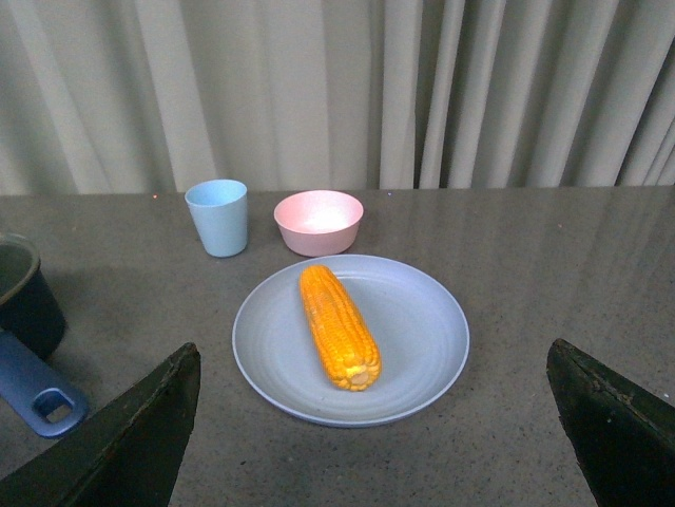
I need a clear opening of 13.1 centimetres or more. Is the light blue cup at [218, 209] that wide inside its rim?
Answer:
no
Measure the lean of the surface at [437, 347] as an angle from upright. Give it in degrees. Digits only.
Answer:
69
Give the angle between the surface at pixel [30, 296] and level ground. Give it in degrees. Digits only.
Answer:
85
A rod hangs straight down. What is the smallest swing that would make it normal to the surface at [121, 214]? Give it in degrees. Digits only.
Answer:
0
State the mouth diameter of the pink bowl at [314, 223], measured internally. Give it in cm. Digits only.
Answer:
10.8
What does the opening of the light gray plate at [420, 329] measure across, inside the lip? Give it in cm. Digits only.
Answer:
21.0
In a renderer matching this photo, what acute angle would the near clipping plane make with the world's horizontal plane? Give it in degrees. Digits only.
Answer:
57
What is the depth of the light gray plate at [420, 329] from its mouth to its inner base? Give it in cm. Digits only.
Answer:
2.2
